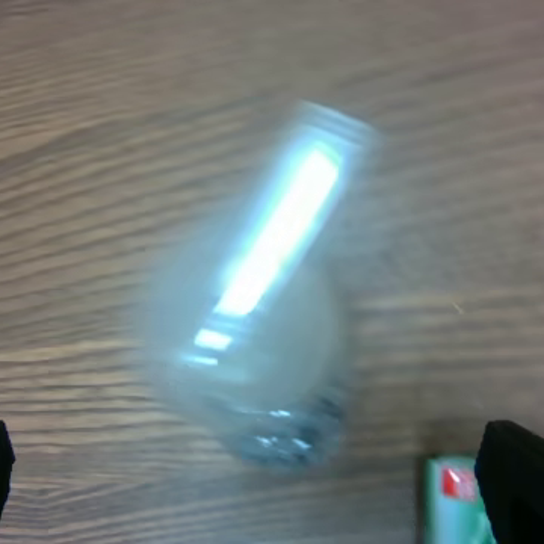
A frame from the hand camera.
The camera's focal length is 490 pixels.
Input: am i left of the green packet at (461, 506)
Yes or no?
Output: Yes.
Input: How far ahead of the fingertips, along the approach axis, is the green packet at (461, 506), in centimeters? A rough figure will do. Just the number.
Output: 7
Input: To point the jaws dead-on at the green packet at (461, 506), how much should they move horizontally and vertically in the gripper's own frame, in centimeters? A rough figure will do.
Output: 9 to the right and 10 down
